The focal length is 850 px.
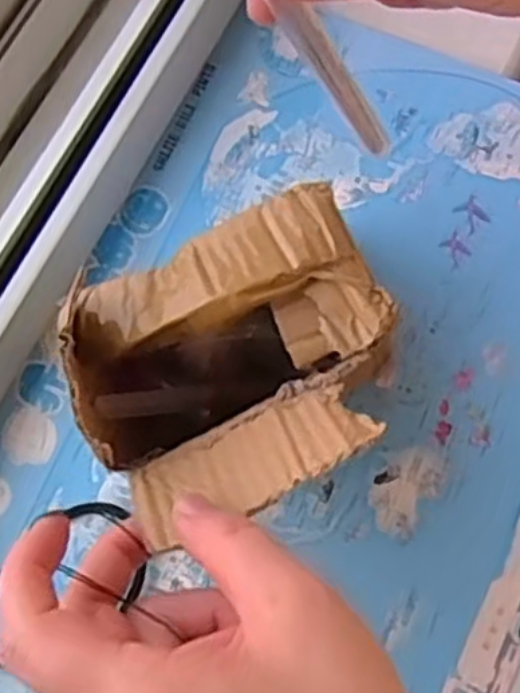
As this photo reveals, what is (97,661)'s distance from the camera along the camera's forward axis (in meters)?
0.239

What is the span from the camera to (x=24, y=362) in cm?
42.0

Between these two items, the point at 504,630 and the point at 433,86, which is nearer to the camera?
the point at 504,630

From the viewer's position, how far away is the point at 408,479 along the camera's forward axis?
1.307ft

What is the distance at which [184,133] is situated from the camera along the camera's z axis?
43.9 cm

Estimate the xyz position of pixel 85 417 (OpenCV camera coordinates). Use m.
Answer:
(-0.057, 0.023, 0.291)

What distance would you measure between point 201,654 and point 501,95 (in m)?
0.315

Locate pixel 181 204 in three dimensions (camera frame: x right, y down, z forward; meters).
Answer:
(-0.040, -0.072, 0.432)

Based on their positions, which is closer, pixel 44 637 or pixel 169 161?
pixel 44 637

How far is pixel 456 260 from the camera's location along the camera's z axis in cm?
41.6

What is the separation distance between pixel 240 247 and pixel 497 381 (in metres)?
0.154

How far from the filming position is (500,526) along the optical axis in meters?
0.393

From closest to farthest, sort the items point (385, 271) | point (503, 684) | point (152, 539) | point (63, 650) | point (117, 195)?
point (63, 650), point (152, 539), point (503, 684), point (385, 271), point (117, 195)

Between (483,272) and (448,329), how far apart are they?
3.4cm

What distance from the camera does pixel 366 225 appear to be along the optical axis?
422mm

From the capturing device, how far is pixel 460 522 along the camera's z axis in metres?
0.394

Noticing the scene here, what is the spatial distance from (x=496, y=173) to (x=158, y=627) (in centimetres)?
27.2

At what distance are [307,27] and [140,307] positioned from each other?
12.0 cm

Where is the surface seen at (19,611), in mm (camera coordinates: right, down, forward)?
(-65, 71, 245)

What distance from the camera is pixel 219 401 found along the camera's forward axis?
0.353 meters

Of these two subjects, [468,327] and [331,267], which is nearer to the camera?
[331,267]

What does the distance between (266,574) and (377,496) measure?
151mm

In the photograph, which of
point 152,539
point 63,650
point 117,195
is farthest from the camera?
point 117,195
